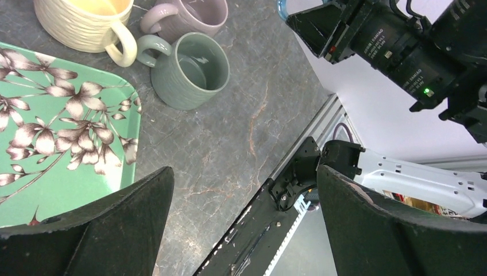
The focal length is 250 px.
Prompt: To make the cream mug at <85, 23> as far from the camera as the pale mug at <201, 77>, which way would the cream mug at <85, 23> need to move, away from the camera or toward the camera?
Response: Away from the camera

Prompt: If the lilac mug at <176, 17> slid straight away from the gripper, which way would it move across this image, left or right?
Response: Left

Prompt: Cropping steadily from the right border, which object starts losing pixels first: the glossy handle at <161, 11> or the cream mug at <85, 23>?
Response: The glossy handle

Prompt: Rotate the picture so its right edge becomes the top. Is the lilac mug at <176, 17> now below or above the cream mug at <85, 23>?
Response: Above

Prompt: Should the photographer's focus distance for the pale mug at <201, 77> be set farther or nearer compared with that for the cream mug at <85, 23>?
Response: Farther

